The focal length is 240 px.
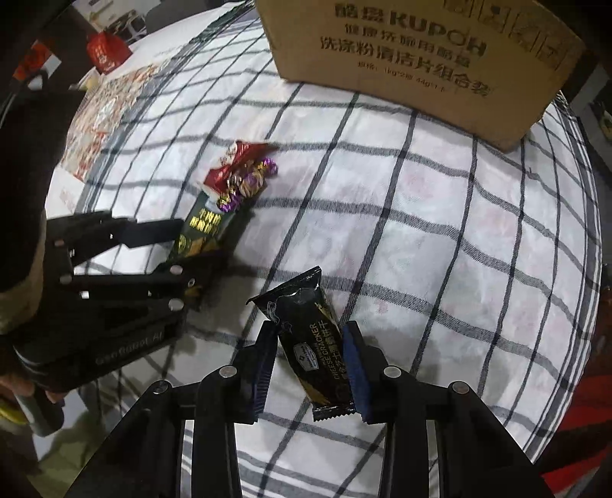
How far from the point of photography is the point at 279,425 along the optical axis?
143 millimetres

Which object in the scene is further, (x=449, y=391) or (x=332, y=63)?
(x=332, y=63)

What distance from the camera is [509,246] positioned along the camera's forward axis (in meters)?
0.14

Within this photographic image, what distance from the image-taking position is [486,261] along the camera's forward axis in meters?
0.14

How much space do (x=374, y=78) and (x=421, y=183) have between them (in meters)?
0.10

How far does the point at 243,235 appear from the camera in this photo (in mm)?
168

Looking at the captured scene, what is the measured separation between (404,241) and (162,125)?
0.30 m

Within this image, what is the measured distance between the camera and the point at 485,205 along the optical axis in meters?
0.14

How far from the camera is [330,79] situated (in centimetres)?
16.7

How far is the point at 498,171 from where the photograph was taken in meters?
0.14

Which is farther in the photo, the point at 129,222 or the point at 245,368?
the point at 129,222

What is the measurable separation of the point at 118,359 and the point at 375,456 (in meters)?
0.18

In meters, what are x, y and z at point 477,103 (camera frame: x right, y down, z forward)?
(0.129, -0.123, 0.114)

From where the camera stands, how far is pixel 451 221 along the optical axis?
0.15m

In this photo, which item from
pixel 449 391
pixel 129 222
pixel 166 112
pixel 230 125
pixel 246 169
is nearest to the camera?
pixel 449 391

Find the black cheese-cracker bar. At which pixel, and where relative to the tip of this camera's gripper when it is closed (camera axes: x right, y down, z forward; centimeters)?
[312, 341], offset (0.0, 0.3, -1.4)

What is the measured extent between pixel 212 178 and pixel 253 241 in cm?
6.1

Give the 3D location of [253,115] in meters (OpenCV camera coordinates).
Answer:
(-0.053, -0.140, 0.187)
